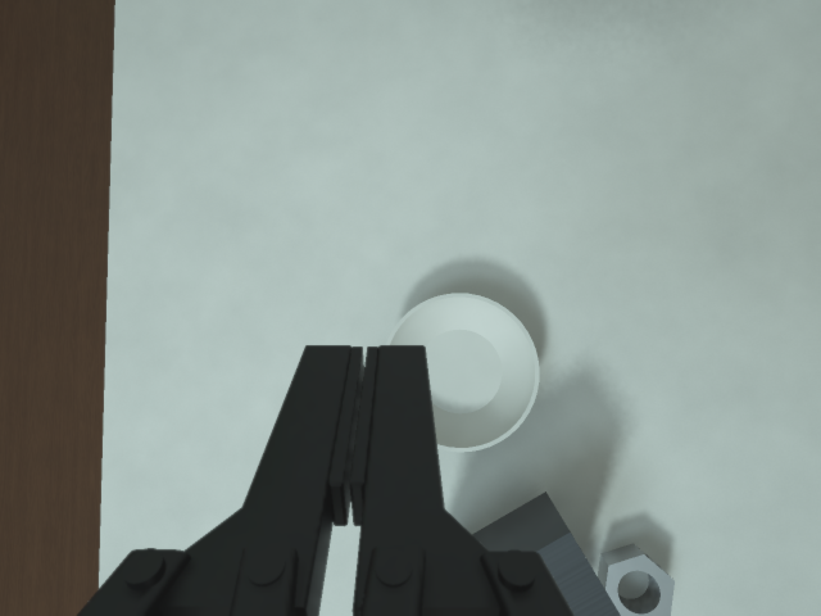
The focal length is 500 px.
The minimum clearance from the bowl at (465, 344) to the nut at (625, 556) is 8.1 centimeters.
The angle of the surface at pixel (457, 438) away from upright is 36°.
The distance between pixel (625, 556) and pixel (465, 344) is 13.7 centimeters.
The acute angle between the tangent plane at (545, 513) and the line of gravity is 0°.
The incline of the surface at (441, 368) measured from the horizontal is 0°.
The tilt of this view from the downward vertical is 10°.
